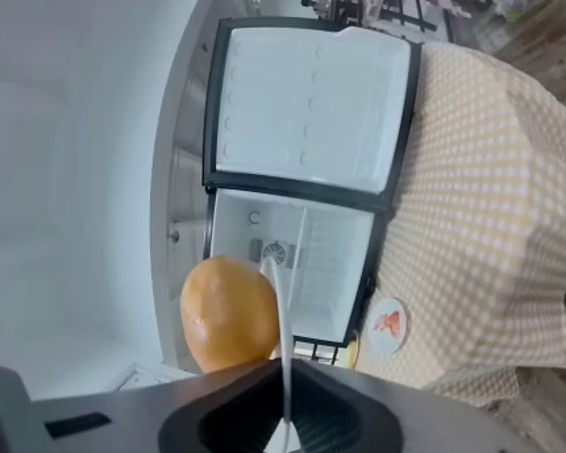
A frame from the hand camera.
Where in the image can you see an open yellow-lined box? not in the image
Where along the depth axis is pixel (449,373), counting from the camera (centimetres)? 17.8
